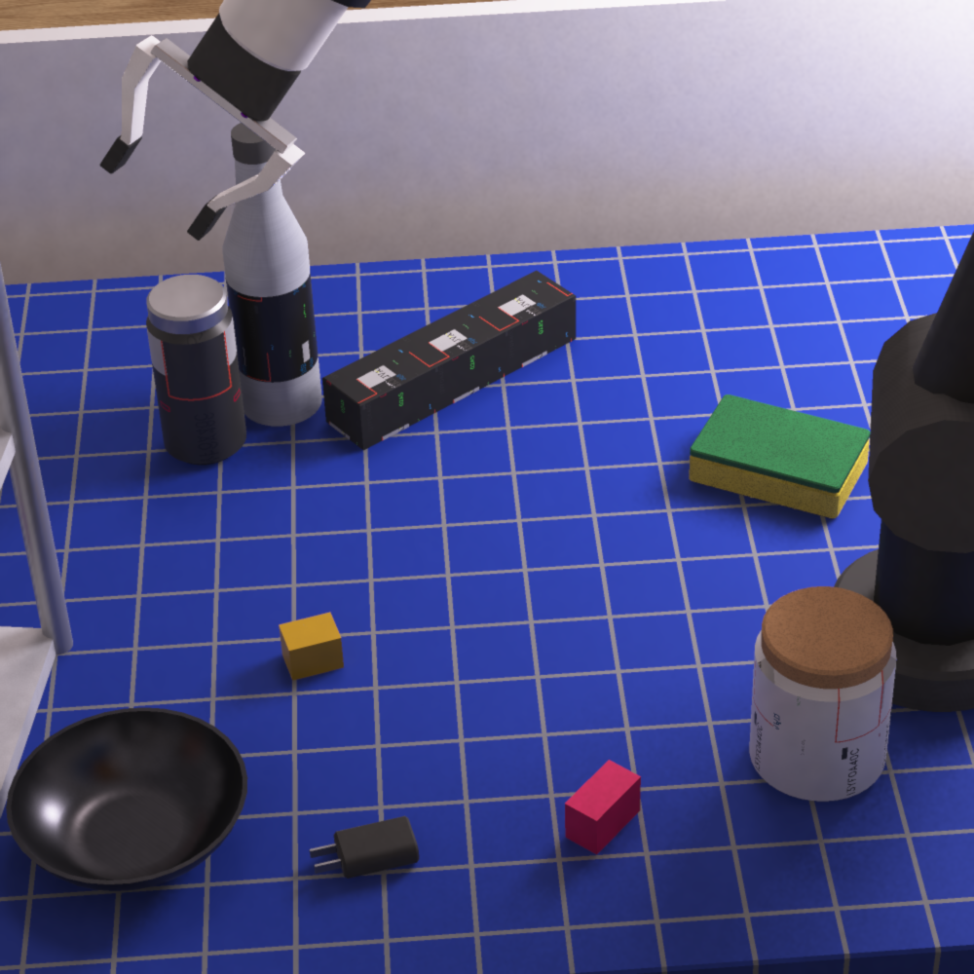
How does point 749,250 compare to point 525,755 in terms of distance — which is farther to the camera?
point 749,250

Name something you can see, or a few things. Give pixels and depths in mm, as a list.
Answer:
- block (602, 806): 1428 mm
- charger (370, 848): 1426 mm

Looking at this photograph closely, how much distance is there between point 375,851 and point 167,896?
125mm

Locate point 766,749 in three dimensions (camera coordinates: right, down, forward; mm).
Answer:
(168, 158, 1456)

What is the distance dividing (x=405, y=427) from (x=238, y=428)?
12.3 cm

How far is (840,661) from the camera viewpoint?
140.1 cm

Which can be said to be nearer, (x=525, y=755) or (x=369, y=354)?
(x=525, y=755)

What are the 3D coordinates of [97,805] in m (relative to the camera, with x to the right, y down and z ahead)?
(-0.238, 0.194, 1.476)

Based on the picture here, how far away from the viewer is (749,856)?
1.433 meters

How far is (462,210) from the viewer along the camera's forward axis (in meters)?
1.983

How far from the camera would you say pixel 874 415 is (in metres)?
1.459

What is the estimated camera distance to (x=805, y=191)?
199.3 cm

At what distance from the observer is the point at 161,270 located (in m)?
2.001

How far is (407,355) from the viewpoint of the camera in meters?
1.761

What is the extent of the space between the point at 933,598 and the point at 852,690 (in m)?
0.119

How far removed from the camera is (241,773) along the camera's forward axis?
56.98 inches

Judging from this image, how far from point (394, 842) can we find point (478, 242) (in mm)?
709

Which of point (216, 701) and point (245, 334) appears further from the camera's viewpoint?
point (245, 334)
